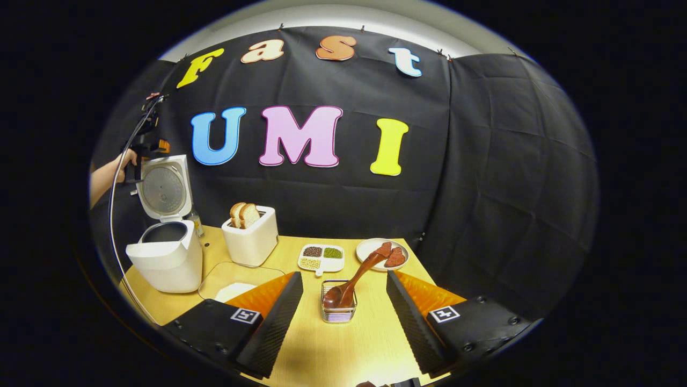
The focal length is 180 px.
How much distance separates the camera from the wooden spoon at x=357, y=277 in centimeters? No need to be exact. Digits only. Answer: 34
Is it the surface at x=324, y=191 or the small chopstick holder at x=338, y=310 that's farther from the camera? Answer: surface at x=324, y=191
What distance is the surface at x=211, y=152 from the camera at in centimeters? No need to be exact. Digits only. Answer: 61
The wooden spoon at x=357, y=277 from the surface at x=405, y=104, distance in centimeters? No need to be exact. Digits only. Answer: 89
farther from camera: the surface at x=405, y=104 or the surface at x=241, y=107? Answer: surface at x=405, y=104
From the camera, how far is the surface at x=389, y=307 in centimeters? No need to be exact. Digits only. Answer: 36
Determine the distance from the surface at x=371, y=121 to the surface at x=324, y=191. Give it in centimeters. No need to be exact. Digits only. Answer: 43
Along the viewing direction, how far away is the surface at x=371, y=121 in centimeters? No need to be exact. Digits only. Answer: 73
